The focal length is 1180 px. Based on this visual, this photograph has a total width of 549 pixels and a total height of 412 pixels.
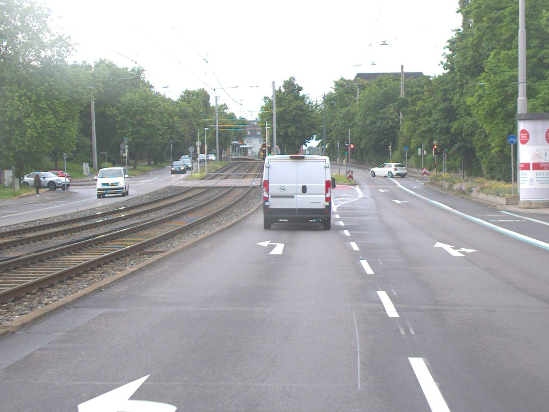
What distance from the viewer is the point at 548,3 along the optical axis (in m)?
66.9

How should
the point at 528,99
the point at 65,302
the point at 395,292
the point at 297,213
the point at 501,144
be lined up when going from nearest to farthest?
1. the point at 65,302
2. the point at 395,292
3. the point at 297,213
4. the point at 528,99
5. the point at 501,144

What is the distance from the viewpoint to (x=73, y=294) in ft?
49.5

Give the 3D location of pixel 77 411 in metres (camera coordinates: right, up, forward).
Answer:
(-1.33, -1.37, 7.91)

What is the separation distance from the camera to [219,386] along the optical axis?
29.3 feet

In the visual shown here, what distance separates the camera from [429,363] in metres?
10.1

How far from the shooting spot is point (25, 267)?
21.3 meters

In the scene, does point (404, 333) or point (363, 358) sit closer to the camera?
point (363, 358)

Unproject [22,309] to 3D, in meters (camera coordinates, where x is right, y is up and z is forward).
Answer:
(-3.05, -1.25, 14.27)

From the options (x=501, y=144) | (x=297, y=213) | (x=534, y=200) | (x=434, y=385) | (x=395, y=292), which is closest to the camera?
(x=434, y=385)

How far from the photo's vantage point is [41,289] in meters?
16.5

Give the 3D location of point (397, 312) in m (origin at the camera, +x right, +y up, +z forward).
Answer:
(1.47, -1.26, 14.03)

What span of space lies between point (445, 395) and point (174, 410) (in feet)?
6.79

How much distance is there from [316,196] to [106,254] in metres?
10.4

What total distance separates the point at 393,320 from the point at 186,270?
7196 millimetres

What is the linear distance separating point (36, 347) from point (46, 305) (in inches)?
109

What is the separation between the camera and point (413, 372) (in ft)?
31.7

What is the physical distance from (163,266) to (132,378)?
11.4 metres

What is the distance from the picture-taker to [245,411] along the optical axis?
7.94 m

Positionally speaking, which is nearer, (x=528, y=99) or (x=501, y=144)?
(x=528, y=99)

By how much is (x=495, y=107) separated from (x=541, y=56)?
4.18 metres

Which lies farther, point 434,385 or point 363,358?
point 363,358

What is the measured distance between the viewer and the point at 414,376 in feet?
31.3
